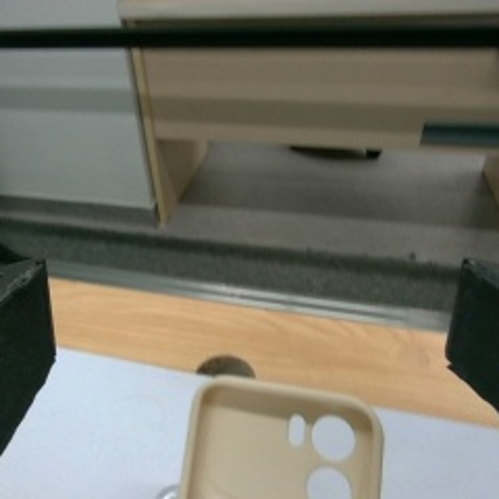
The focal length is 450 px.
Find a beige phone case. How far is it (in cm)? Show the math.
Pixel: (254, 460)
Endpoints: (188, 437), (381, 437)
Size in the image = 381 - 188 = 193 px
True size ≈ 8.1 cm
Distance = focal length * true size / size in the image = 450 * 8.1 / 193 = 18.9 cm
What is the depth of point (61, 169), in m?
1.577
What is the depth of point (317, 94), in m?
1.211
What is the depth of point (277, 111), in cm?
126.8
